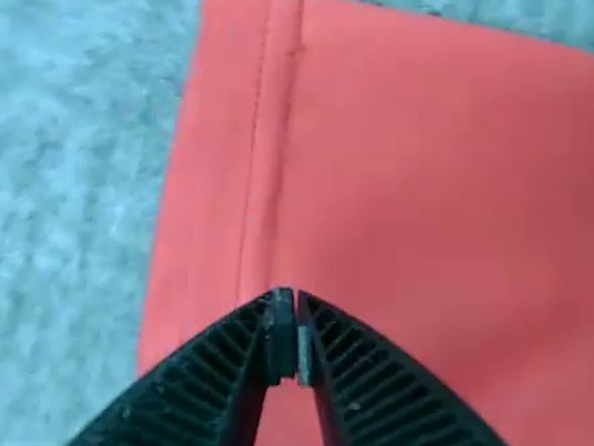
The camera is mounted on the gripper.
In this picture, how far from the camera is the point at (578, 365)? Report lengths in cm. Just the number. 14.2
Camera-to-point at (517, 240) range? Report lengths in cm. Just the number. 14.1
Taking depth into account, what's the distance between the point at (465, 61) and the point at (303, 127)? Report lengths in cm. Just the number. 4.0
What is the distance between the camera and the point at (445, 119)? Report lengths in cm. Just the number. 13.8
What is the direct line distance between the point at (517, 240) and the point at (589, 410)? Report lengths in cm. Just the number. 4.4
At what distance from the camera does the point at (12, 410) appear? Report lengths in cm. Just the number. 15.0
How far away from the viewer does the point at (303, 127) sit? Report lengths in cm. Just the number. 13.8
